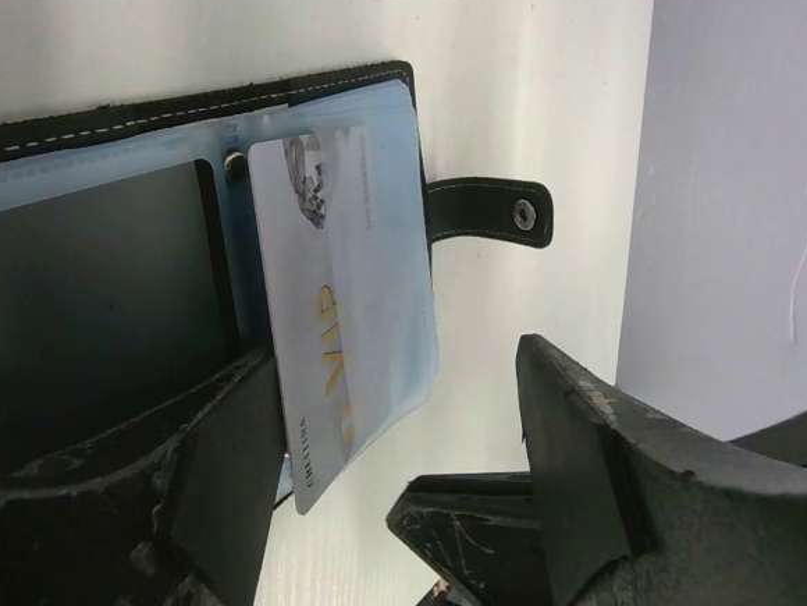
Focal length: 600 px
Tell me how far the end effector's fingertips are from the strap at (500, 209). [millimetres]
66 millimetres.
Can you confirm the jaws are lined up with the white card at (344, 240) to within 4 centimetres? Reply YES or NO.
YES.
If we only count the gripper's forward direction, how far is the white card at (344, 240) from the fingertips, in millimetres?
22 millimetres.
